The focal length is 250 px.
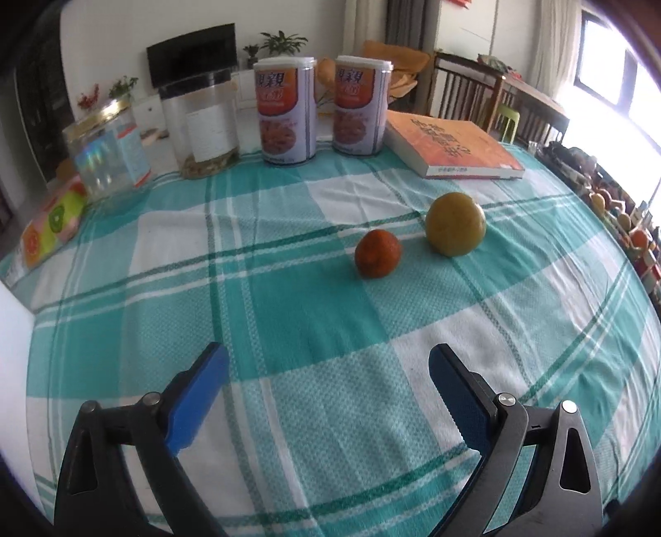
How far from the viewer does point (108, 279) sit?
160 millimetres

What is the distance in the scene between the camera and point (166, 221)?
0.20 metres

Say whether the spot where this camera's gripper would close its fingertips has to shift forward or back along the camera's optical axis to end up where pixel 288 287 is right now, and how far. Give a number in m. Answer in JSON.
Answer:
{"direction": "forward", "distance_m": 0.033}

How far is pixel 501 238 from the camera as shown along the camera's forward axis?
198 millimetres

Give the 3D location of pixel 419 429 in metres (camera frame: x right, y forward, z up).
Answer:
(0.048, 0.109, -0.082)

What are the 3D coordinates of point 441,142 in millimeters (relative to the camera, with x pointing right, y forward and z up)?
(147, 272, 168)

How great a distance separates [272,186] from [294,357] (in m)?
0.17

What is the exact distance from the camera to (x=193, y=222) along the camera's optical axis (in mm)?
200

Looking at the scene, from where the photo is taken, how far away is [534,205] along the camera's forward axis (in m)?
0.25

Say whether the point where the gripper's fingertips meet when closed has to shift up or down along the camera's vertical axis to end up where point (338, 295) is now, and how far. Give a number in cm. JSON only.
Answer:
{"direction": "up", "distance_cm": 2.0}

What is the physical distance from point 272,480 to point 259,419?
34 millimetres

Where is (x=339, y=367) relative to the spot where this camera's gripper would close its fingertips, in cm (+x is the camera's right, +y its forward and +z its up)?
(0.7, 0.1, -1.6)

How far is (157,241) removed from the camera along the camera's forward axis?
18.6 cm

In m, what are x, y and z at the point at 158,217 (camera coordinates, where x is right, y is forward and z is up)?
(-0.165, 0.206, 0.054)

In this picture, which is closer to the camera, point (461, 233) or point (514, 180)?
point (461, 233)

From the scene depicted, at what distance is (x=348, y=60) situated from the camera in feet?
0.64

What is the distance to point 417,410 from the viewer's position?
11.6 cm

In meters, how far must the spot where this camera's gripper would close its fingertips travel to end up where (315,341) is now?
0.01

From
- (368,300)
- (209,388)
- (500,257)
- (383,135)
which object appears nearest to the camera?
(209,388)

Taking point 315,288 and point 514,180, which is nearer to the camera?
point 315,288

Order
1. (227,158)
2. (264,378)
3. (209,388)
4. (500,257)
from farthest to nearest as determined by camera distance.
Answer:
1. (227,158)
2. (500,257)
3. (264,378)
4. (209,388)

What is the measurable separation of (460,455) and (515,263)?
0.17 metres

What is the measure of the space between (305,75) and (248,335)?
22.8 centimetres

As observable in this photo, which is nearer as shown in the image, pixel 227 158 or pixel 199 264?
pixel 199 264

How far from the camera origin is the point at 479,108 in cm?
131.8

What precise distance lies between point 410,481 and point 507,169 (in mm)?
366

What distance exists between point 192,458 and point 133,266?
0.16m
